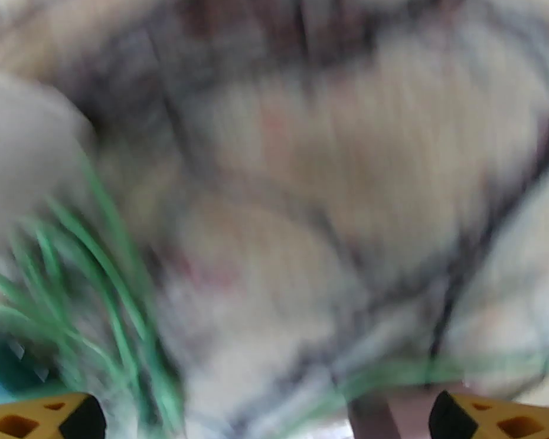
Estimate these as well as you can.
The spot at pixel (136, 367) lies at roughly 131 mm from the camera.
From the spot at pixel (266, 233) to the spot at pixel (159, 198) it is 37 mm.
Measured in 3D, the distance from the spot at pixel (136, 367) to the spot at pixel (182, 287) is 38 mm.
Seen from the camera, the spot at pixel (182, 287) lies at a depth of 128 mm.
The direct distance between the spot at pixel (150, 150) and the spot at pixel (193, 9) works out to 52 mm.
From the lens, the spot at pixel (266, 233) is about 125 mm away.
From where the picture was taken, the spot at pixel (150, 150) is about 125 mm away.
